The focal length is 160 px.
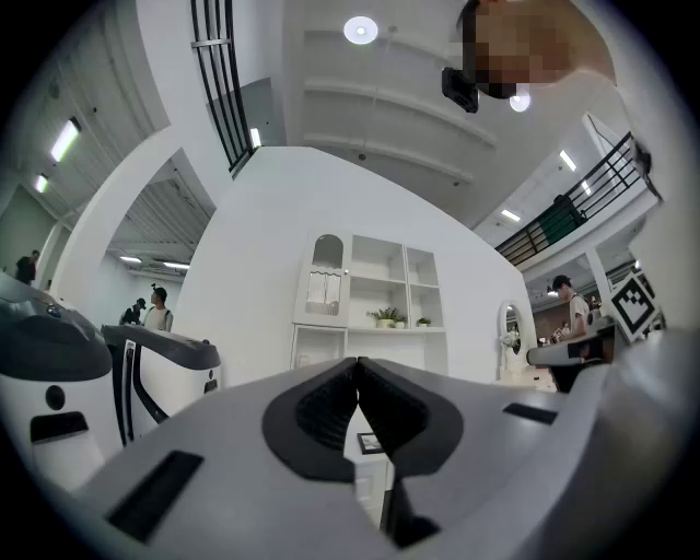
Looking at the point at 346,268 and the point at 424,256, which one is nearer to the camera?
the point at 346,268

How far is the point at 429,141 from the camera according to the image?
3219 millimetres

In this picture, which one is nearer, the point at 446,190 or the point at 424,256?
the point at 424,256

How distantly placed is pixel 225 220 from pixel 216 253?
1.257 ft

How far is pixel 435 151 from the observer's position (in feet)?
11.26

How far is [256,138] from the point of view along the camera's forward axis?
3.11m

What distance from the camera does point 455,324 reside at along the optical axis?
132.3 centimetres

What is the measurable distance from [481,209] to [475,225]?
620 millimetres

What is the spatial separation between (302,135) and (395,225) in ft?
12.71

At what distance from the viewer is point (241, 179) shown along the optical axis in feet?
5.25

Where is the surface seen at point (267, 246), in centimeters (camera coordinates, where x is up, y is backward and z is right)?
(27.5, -131.2, -73.5)

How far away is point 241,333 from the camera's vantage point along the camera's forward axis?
1023 millimetres

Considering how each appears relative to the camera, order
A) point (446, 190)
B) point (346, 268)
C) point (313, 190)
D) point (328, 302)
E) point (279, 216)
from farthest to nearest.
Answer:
point (446, 190) > point (313, 190) > point (279, 216) > point (346, 268) > point (328, 302)

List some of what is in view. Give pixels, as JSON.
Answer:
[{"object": "small dark rectangle", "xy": [371, 443]}]

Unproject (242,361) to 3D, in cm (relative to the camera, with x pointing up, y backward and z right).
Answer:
(-57.6, -95.1, -76.9)

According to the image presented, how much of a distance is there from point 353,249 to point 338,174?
48.54 inches

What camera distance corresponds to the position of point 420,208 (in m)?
1.86

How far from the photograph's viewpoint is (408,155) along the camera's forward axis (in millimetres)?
3673
